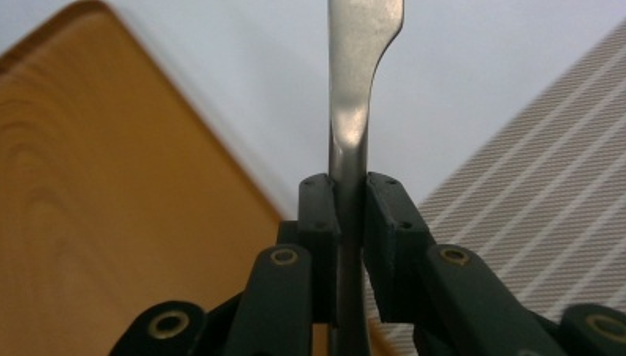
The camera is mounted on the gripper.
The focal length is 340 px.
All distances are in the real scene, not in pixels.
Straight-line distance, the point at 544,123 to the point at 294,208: 0.14 m.
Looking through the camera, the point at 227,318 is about 0.06 m away.
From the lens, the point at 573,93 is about 0.18 m away.
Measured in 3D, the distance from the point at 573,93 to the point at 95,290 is 0.29 m.
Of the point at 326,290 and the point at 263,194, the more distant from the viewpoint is the point at 263,194.
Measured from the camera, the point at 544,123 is 0.18 m away.
